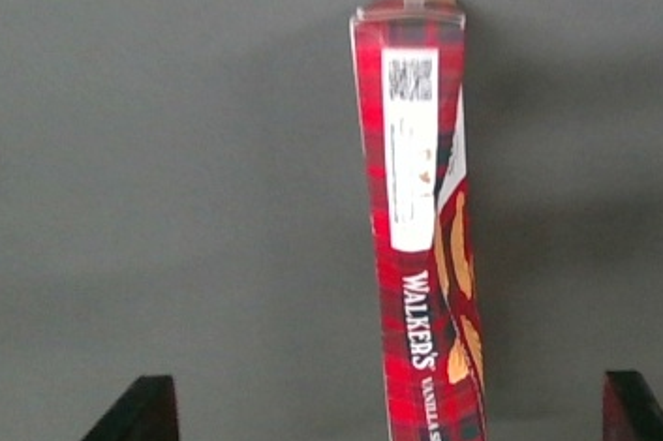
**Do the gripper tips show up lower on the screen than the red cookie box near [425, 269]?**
yes

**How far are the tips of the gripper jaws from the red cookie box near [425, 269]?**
4.1in

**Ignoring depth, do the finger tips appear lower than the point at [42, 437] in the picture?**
no

